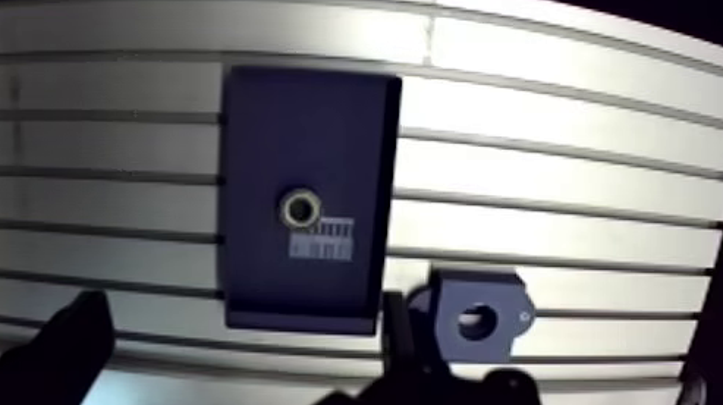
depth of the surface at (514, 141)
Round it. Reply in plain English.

The camera is 46cm from the surface at (514, 141).

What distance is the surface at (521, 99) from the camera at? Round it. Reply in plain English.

That's 44cm.

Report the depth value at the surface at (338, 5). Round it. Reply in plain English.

About 42cm.

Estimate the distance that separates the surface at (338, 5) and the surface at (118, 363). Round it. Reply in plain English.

Around 37cm.

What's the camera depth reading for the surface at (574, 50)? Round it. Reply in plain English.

I'd say 43cm.

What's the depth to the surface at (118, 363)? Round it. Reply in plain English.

Its depth is about 47cm.

